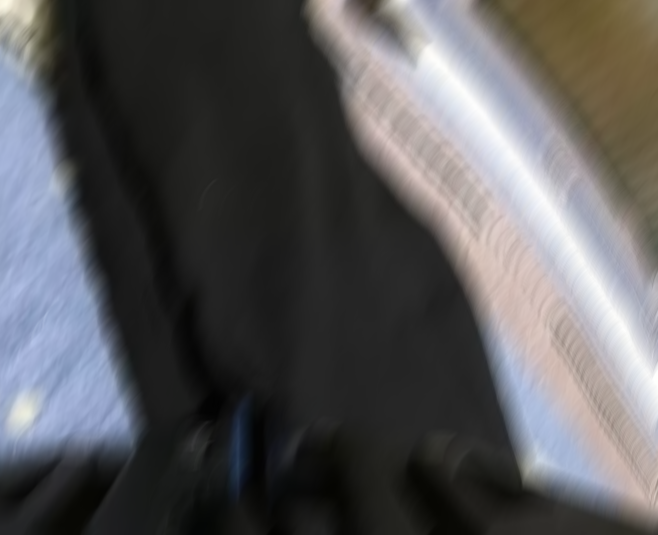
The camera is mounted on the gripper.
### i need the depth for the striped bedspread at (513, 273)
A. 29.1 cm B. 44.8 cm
B

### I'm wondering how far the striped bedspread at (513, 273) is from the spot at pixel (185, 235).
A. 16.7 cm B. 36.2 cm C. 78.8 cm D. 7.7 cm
B

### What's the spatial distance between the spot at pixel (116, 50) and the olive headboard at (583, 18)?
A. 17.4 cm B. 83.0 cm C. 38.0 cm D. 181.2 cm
D

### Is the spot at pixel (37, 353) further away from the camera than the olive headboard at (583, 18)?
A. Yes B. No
B

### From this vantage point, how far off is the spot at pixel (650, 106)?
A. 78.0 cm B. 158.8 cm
B

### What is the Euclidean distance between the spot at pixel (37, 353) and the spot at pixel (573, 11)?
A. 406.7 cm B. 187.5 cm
B

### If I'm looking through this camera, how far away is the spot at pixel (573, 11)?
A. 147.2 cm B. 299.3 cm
A

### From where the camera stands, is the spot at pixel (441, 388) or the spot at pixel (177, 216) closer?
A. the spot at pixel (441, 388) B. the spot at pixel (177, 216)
B

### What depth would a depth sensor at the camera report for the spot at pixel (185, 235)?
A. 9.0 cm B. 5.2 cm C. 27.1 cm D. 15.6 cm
D

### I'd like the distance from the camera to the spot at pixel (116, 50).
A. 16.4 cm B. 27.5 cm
A

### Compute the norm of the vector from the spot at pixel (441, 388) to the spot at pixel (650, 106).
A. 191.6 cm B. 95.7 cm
A

